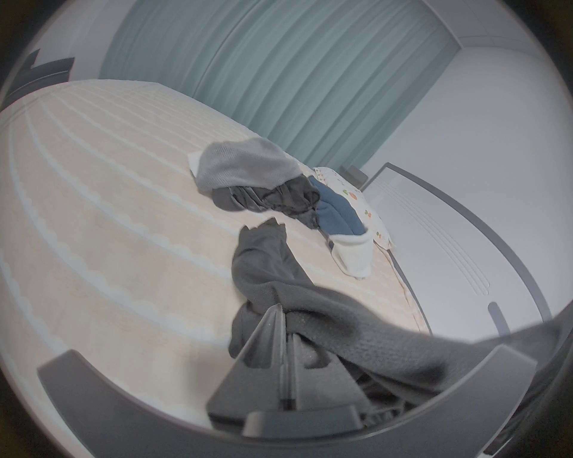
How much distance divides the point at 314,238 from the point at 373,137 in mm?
1498

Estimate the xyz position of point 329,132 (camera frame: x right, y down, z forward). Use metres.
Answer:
(0.403, -0.881, 1.252)

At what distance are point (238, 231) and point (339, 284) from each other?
0.229m

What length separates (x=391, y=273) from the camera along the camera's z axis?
57.2cm

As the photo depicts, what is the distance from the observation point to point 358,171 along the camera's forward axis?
1.375 meters

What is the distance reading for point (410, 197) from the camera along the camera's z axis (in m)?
0.748

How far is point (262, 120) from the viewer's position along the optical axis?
116.1 cm

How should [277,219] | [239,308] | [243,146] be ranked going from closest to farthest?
[239,308] → [243,146] → [277,219]

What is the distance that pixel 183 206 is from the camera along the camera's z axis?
0.203 m

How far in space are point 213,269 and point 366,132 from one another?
167.8cm

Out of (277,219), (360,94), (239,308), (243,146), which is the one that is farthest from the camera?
(360,94)

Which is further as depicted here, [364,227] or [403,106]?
[403,106]

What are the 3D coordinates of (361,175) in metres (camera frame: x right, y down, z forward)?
(0.699, -0.491, 1.292)

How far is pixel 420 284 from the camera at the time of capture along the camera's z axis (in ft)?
1.659

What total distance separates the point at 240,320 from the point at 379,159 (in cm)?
158.5

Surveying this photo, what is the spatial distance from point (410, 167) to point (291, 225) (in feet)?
3.504

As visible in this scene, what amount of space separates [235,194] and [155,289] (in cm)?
18.4

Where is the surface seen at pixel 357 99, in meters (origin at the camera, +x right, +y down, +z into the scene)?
(0.626, -1.138, 1.031)

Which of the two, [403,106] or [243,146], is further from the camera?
[403,106]

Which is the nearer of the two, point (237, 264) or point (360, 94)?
point (237, 264)

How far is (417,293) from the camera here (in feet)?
1.627

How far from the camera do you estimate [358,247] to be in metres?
0.329

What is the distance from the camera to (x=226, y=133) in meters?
0.586
